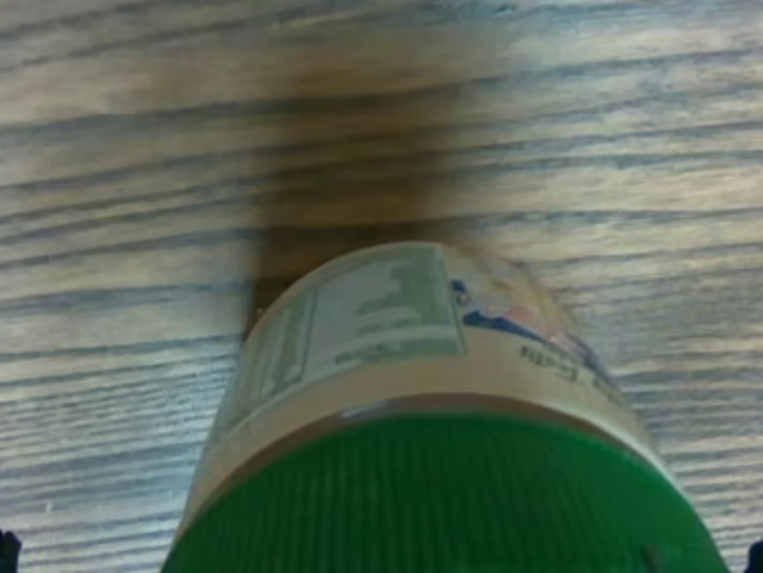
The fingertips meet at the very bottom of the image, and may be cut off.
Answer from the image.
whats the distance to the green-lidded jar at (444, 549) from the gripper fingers 42 mm
